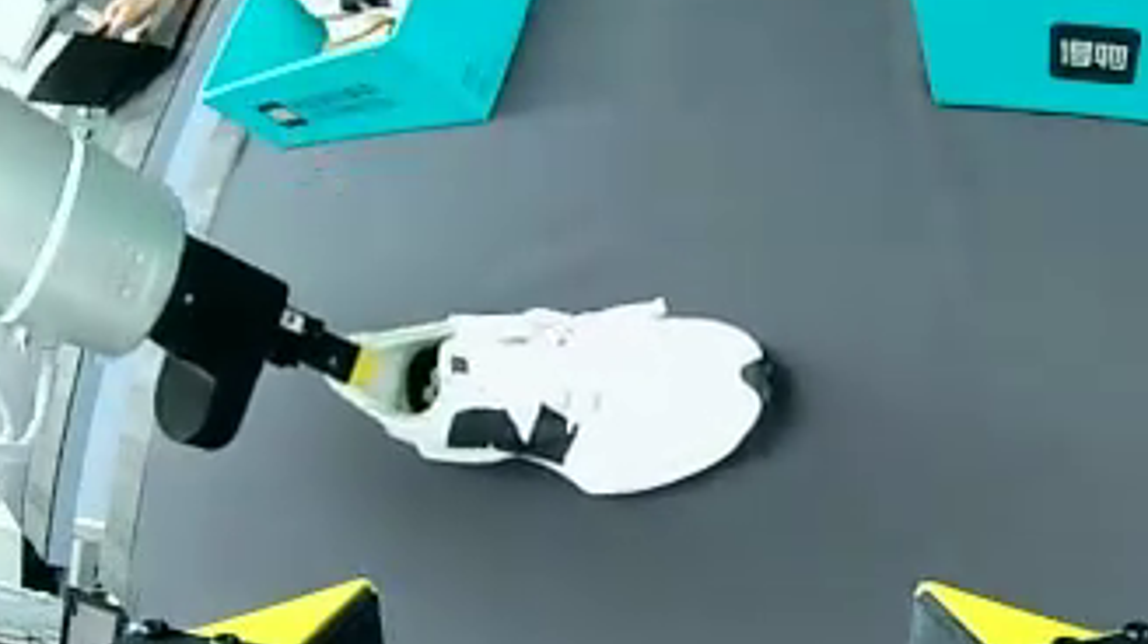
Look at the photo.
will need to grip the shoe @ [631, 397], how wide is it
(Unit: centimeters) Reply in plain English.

The span of the shoe @ [631, 397] from edge to edge is 10.7 cm.

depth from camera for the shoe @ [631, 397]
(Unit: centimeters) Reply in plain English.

The z-distance from the camera to the shoe @ [631, 397] is 45.4 cm.

